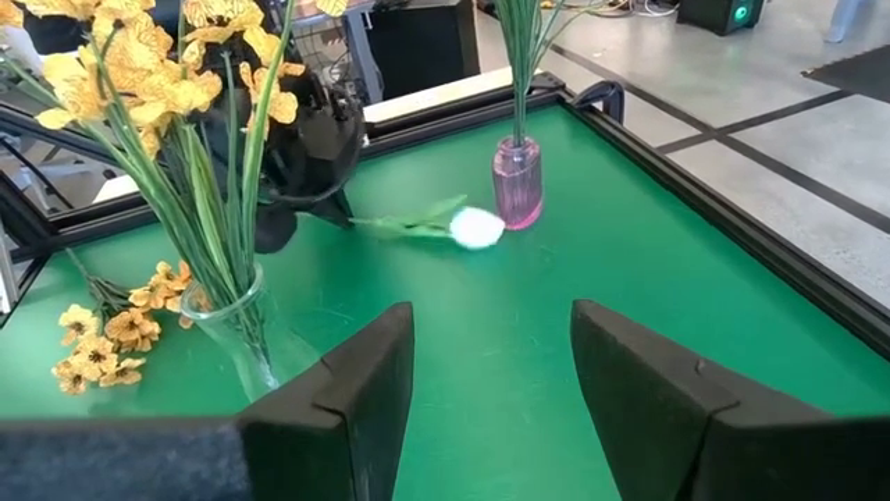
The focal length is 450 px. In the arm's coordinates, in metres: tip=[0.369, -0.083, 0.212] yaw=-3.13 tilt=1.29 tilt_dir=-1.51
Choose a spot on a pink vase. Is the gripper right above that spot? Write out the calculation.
Pink vase: at (515, 196)
Going straight down, the gripper lands: below the image
Gap right in the image ≈ 0.035 m
Gap up in the image ≈ 0.306 m
Image right, in the arm's axes = (cos(yaw), sin(yaw)) = (cos(-3.13), sin(-3.13)) = (-1.000, -0.012)
Image up, in the arm's axes = (-sin(yaw), cos(yaw)) = (0.012, -1.000)
Move = gap right · image right + gap up · image up = 0.035 · (-1.000, -0.012) + 0.306 · (0.012, -1.000) = (-0.031, -0.306) m
Goal = tip + move = (0.369, -0.083) + (-0.031, -0.306) = (0.338, -0.389) m
Distance to move = √((-0.031)² + (-0.306)²) = 0.308 m
Lined up (within 0.02 m)? 0.308 ≥ 0.02, so no
